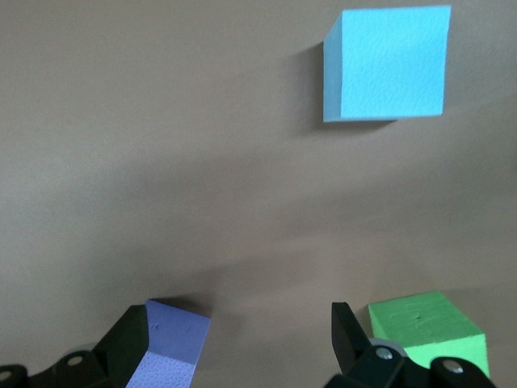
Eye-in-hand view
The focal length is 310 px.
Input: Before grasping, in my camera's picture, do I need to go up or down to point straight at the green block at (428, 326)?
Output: Down
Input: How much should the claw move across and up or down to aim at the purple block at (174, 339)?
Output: Left by 56 mm, then down by 62 mm
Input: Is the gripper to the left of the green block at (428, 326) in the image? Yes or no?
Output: Yes
